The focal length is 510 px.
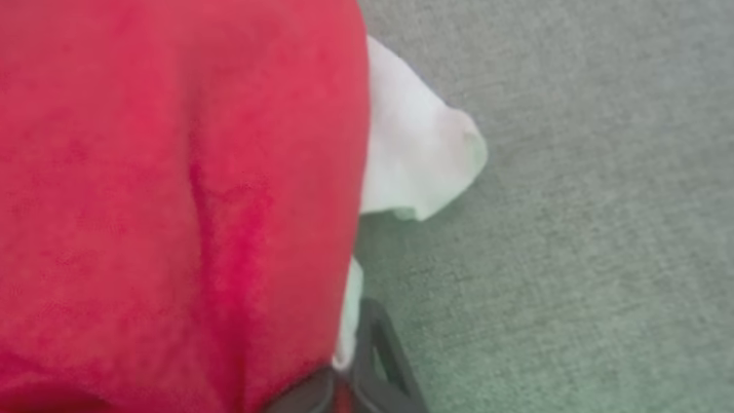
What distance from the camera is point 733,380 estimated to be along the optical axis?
116 mm

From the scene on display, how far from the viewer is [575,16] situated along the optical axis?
0.164 meters

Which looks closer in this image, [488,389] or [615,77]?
[488,389]

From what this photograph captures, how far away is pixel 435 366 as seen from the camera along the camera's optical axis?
4.68 inches

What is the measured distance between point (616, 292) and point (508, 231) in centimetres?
2.9

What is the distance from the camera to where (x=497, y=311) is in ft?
0.409

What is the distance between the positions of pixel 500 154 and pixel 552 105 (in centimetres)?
2.3

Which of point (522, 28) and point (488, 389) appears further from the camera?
point (522, 28)

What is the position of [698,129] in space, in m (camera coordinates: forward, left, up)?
(0.145, -0.090, 0.021)

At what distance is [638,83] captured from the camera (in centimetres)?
15.4

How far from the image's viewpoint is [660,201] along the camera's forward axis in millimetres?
138

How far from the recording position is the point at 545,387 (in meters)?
0.116

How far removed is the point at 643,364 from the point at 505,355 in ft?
0.100

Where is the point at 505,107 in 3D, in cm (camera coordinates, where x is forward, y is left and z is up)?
(15.4, -4.0, 2.9)

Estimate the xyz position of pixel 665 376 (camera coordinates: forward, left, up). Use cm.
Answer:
(11.6, -6.7, -3.8)

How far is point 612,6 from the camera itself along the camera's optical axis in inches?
6.46

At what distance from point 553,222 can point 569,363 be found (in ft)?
0.119

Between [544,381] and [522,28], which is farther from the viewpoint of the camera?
[522,28]

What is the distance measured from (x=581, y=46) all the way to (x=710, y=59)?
0.035 meters

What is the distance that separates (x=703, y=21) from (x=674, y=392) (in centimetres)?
10.9

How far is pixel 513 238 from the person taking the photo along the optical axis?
0.134m
